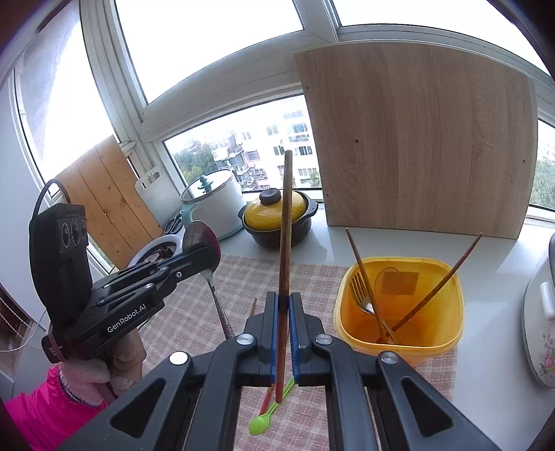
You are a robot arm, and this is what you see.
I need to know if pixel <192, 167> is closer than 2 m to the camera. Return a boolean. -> true
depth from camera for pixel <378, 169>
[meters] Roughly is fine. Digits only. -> 0.39
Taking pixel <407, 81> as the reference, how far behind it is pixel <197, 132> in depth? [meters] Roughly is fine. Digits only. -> 0.37
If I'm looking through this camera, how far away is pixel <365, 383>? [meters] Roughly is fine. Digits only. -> 0.06
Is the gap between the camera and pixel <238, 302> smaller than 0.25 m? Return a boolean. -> false
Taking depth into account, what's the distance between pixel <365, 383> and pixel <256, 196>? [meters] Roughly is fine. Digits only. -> 0.67
